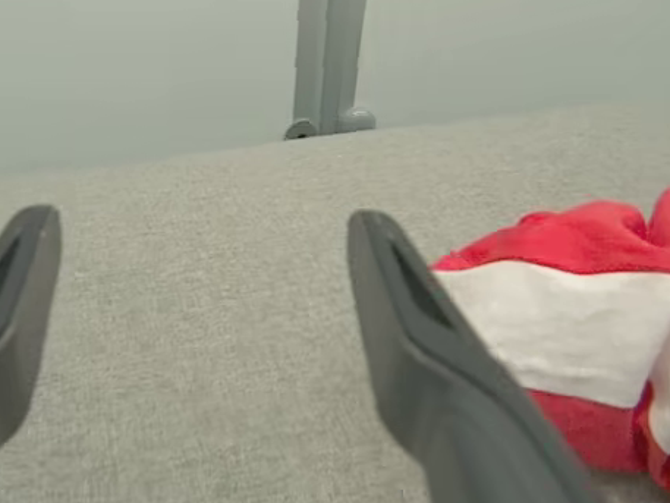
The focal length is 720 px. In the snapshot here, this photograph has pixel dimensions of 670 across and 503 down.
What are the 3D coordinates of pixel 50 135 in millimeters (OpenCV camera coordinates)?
(-282, -116, 674)

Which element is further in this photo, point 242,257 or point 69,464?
point 242,257

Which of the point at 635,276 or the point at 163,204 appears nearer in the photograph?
the point at 635,276

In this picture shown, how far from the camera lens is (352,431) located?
0.254 m

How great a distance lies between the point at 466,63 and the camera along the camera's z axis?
0.826 metres

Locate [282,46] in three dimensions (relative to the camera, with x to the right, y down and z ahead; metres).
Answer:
(-0.052, -0.209, 0.722)

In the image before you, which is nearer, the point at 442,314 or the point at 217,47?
the point at 442,314

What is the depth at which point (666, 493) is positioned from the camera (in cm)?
25.2

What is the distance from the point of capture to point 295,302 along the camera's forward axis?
1.005 feet

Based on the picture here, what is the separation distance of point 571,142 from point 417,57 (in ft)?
1.205

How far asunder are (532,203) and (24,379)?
0.342 m

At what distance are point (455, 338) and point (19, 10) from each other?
63.1cm

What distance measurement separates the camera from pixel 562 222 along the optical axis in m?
0.244

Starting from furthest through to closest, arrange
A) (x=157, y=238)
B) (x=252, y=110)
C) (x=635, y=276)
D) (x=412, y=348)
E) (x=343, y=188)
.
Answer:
(x=252, y=110) → (x=343, y=188) → (x=157, y=238) → (x=635, y=276) → (x=412, y=348)

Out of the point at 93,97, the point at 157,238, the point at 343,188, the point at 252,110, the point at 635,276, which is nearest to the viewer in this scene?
the point at 635,276

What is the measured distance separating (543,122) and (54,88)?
0.433 m

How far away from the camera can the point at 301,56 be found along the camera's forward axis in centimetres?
74.0

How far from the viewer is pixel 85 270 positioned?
1.019 ft

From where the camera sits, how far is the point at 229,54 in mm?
704

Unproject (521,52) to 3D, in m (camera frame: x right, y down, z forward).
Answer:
(0.202, -0.223, 0.845)

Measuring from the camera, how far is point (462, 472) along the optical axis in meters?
0.078

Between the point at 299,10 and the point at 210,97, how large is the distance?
4.86 inches
